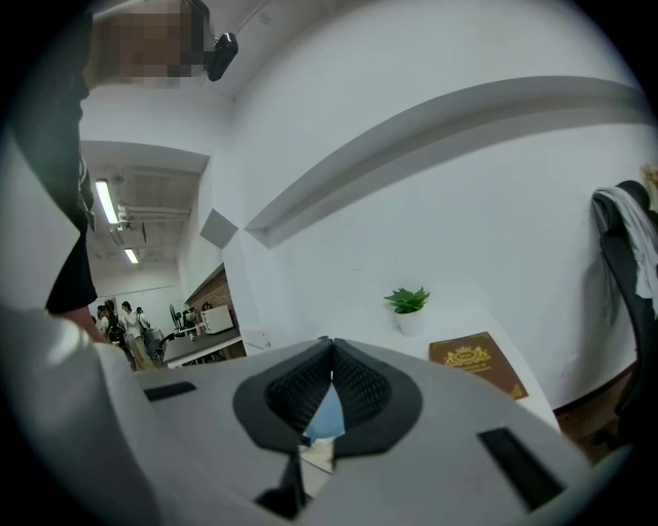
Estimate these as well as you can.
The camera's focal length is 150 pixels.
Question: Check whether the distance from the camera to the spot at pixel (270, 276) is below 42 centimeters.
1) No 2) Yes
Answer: 1

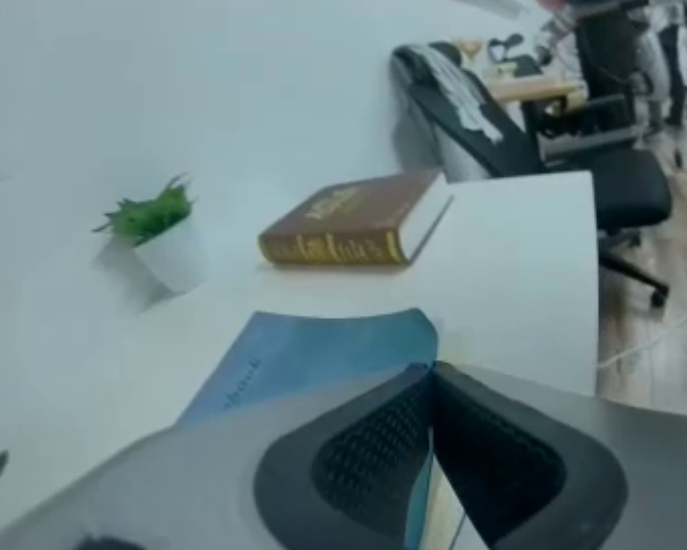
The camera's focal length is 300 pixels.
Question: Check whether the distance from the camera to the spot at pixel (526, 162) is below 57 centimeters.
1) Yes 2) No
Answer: 2

